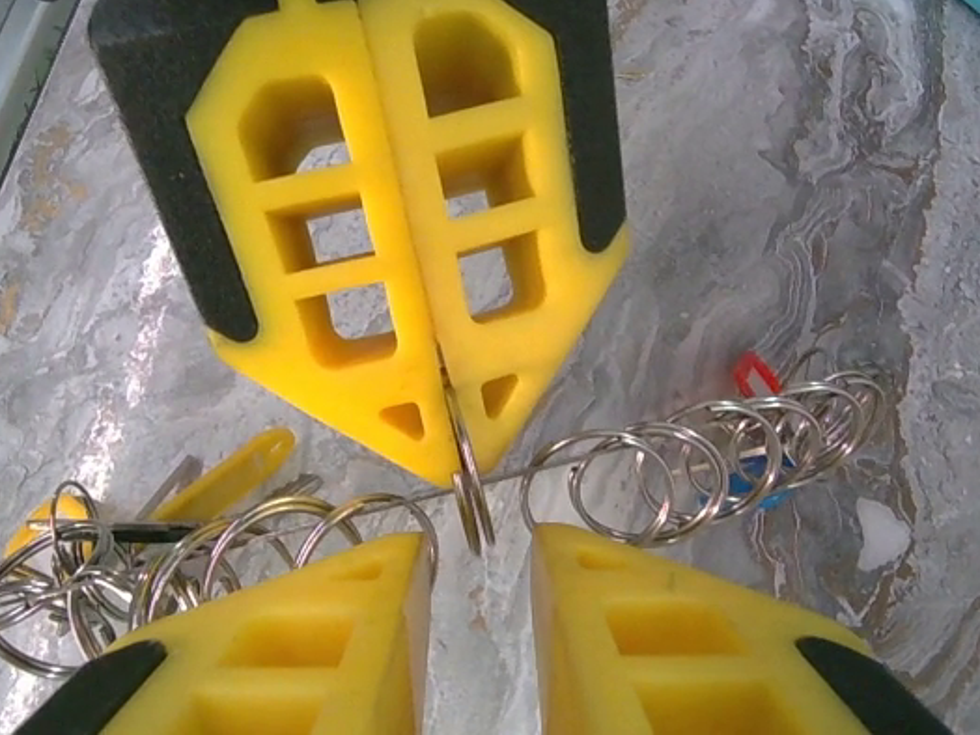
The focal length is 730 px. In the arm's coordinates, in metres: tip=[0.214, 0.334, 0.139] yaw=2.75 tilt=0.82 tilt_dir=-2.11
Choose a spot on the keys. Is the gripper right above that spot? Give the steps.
Keys: pixel (234, 467)
Where the gripper would land: (480, 564)
Offset right in the image ≈ -0.053 m
Offset up in the image ≈ 0.028 m
Image right, in the arm's axes = (cos(yaw), sin(yaw)) = (cos(2.75), sin(2.75)) = (-0.924, 0.382)
Image up, in the arm's axes = (-sin(yaw), cos(yaw)) = (-0.382, -0.924)
Move = offset right × image right + offset up × image up = -0.053 × (-0.924, 0.382) + 0.028 × (-0.382, -0.924) = (0.038, -0.046) m
Target = tip + move = (0.214, 0.334) + (0.038, -0.046) = (0.252, 0.288) m
Length of the move = √(0.038² + (-0.046)²) = 0.060 m
Lined up (within 0.02 m)? 0.060 ≥ 0.02, so no
